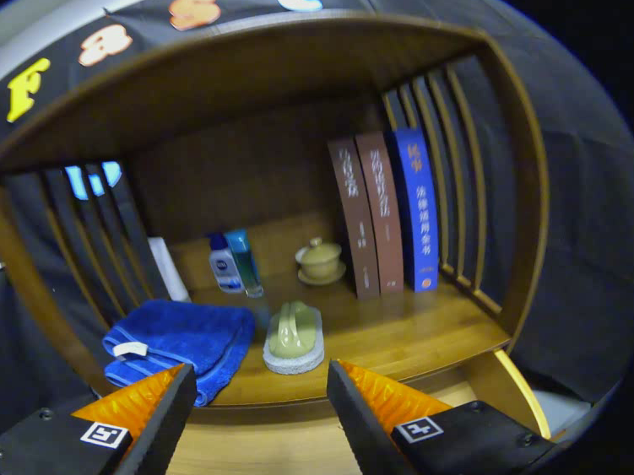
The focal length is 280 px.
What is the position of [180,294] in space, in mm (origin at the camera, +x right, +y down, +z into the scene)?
(-261, 125, 476)

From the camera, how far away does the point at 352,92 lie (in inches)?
16.48

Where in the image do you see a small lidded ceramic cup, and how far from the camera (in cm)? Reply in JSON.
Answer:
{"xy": [320, 261], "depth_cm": 46.0}

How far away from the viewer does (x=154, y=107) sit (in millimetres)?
232

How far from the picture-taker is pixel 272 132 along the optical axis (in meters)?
0.472

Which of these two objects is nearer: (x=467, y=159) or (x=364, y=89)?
(x=467, y=159)

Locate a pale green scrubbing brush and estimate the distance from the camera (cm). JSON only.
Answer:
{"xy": [294, 338], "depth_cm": 29.0}

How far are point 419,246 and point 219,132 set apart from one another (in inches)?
16.14

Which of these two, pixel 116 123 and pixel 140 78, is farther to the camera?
pixel 116 123

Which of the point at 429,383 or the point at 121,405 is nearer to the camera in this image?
the point at 121,405

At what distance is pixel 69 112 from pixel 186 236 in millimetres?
414

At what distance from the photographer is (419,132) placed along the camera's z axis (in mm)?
319

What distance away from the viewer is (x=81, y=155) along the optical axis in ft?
0.917

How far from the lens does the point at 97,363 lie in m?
0.239

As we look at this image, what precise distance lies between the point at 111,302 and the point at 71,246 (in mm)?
122

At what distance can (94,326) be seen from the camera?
2.898ft

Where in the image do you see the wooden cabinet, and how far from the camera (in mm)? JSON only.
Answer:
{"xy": [255, 68], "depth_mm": 213}

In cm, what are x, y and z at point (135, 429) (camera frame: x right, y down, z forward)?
(-5.8, 7.6, 5.6)

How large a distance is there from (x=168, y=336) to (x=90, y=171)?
0.340m

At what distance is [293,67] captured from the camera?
0.765ft

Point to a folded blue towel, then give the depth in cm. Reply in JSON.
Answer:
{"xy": [183, 342], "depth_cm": 27.9}
